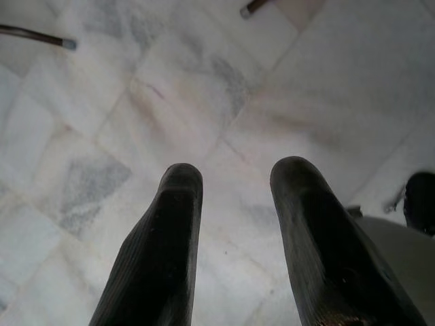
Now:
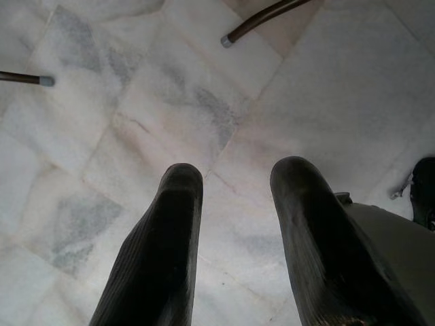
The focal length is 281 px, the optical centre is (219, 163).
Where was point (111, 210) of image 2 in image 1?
[120, 174]
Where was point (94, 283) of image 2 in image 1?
[98, 246]
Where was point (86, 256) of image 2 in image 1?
[92, 218]
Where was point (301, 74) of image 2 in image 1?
[316, 47]
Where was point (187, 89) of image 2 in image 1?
[204, 58]
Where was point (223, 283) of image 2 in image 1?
[226, 252]
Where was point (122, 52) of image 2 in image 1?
[143, 20]
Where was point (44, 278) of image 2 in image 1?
[49, 238]
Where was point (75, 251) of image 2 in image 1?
[82, 213]
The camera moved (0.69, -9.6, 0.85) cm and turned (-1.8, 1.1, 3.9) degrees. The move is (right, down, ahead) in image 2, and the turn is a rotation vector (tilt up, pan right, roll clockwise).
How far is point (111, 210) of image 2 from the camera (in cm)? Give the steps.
Match in image 1: (120, 174)
Lens distortion: small
Corrected for the turn = (120, 174) rotated by (1.8, -1.1, -3.9) degrees = (115, 172)
Parallax in y = 172 - 210 = -38 px
Pixels from centre = 172 - 163 = 9 px
Depth = (focal length * move down - pixels from centre * move ahead) / parallax = (281 * (-9.6) - 9 * 0.85) / (-38) = (-2697.6 - 7.65) / (-38) = -2705.25 / (-38) = 71.2 cm
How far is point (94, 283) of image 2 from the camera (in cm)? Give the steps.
Match in image 1: (98, 246)
Lens distortion: small
Corrected for the turn = (98, 246) rotated by (1.8, -1.1, -3.9) degrees = (98, 245)
Parallax in y = 245 - 283 = -38 px
Pixels from centre = 245 - 163 = 82 px
Depth = (focal length * move down - pixels from centre * move ahead) / parallax = (281 * (-9.6) - 82 * 0.85) / (-38) = (-2697.6 - 69.7) / (-38) = -2767.3 / (-38) = 72.8 cm
